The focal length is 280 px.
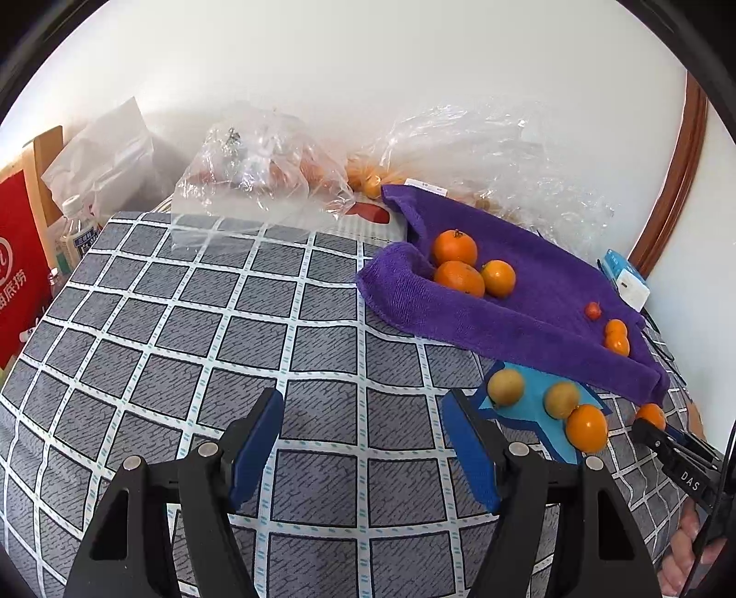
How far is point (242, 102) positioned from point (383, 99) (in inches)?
8.89

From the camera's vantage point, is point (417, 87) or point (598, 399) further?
point (417, 87)

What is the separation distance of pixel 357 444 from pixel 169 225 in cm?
23.0

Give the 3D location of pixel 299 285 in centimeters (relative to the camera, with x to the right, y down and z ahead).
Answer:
(-4.4, -2.4, 19.2)

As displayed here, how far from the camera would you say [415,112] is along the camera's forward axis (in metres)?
0.35

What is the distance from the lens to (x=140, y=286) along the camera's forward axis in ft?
0.51

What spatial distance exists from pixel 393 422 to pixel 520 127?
0.38m

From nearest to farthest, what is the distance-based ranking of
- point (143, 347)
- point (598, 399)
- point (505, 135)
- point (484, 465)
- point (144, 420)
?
1. point (484, 465)
2. point (144, 420)
3. point (143, 347)
4. point (598, 399)
5. point (505, 135)

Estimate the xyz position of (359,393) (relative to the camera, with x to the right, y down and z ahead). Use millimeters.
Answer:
(-2, 38, 143)

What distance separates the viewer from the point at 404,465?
0.399 ft

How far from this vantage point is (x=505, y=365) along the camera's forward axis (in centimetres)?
18.5

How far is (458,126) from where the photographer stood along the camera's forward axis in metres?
0.32

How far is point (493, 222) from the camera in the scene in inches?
12.41

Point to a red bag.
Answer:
[19,258]

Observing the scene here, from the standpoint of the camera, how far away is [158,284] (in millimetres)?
162

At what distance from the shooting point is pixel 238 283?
182mm

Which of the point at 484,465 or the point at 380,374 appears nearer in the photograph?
the point at 484,465

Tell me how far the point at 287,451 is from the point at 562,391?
0.17 meters
